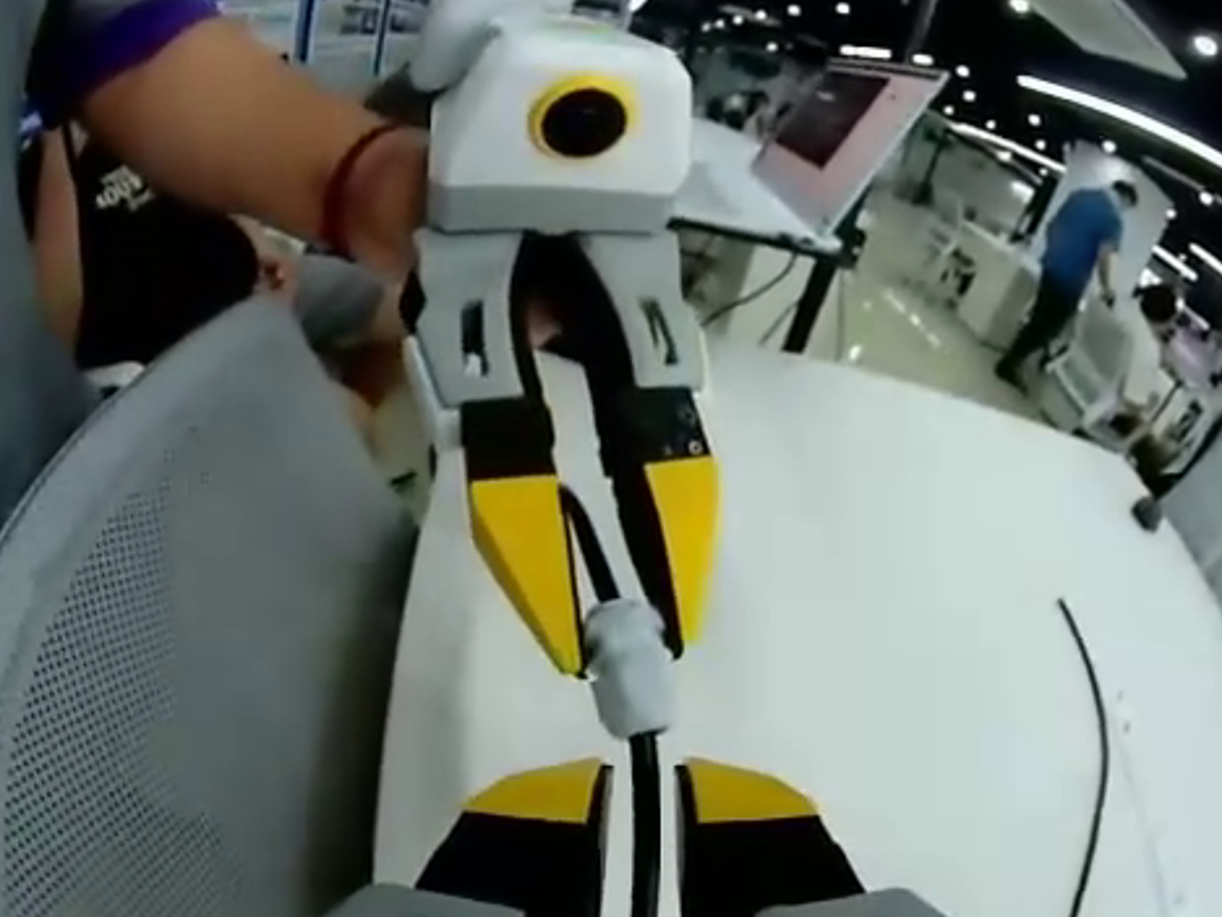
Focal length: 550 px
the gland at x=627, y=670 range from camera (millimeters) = 122
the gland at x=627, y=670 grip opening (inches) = 0.8
